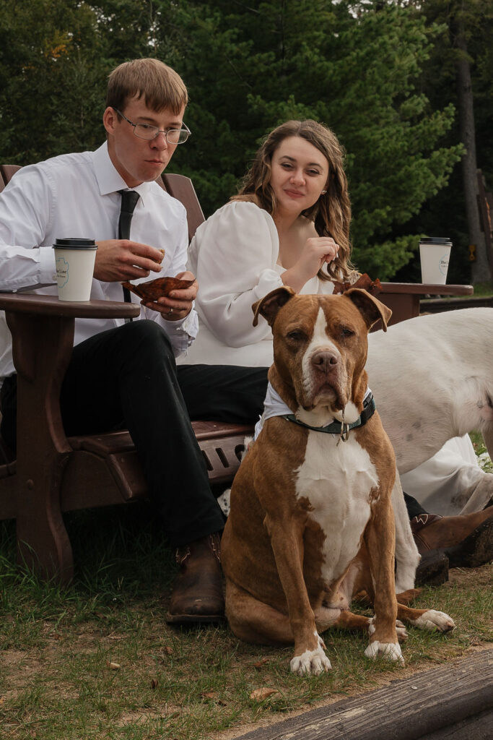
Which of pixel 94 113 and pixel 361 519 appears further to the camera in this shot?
pixel 94 113

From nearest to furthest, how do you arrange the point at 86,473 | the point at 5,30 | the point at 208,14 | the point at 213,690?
the point at 213,690
the point at 86,473
the point at 208,14
the point at 5,30

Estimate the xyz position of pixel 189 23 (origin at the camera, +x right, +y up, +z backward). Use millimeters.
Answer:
(-847, 5143, -12734)

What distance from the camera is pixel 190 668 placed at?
232 centimetres

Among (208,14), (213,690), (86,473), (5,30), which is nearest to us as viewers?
(213,690)

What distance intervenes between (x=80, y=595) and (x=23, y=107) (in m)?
14.6

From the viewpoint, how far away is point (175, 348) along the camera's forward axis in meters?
3.25

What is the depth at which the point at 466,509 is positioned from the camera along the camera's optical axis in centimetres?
342

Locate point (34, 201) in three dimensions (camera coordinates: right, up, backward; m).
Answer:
(-0.74, 0.58, -2.97)

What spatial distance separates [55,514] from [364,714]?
4.29 feet

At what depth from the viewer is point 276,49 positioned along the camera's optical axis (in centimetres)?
1386

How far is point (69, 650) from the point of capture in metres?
2.46

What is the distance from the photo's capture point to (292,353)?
2.25 m

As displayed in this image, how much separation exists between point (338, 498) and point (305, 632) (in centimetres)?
36

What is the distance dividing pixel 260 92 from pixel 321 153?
10161mm

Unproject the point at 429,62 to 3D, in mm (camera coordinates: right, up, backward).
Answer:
(4491, 7553, -21078)

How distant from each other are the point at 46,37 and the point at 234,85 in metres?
4.90

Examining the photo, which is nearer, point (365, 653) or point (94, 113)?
point (365, 653)

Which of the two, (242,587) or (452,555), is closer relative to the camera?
(242,587)

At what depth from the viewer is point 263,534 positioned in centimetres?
243

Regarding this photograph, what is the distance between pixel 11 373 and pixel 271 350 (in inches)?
40.4

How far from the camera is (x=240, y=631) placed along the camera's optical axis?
97.8 inches

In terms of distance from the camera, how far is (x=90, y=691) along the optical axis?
7.06 ft
